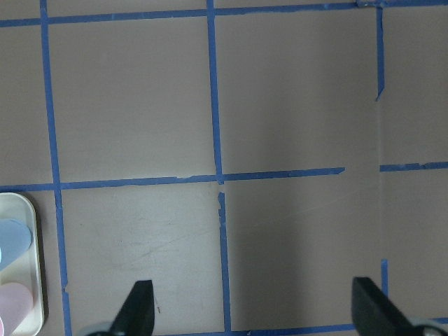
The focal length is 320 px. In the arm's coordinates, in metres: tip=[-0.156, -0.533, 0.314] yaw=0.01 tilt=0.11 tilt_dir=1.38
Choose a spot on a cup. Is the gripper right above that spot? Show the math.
Cup: at (15, 232)
Going straight down, the gripper lands at: (231, 205)
Offset right in the image ≈ -0.301 m
Offset up in the image ≈ -0.028 m
Image right, in the arm's axes = (cos(yaw), sin(yaw)) = (cos(0.01), sin(0.01)) = (1.000, 0.010)
Image up, in the arm's axes = (-sin(yaw), cos(yaw)) = (-0.010, 1.000)
Move = offset right × image right + offset up × image up = -0.301 × (1.000, 0.010) + (-0.028) × (-0.010, 1.000) = (-0.301, -0.031) m
New position = tip + move = (-0.156, -0.533) + (-0.301, -0.031) = (-0.457, -0.564) m
Length of the move = √((-0.301)² + (-0.031)²) = 0.303 m
Lined up (within 0.02 m)? 0.303 ≥ 0.02, so no
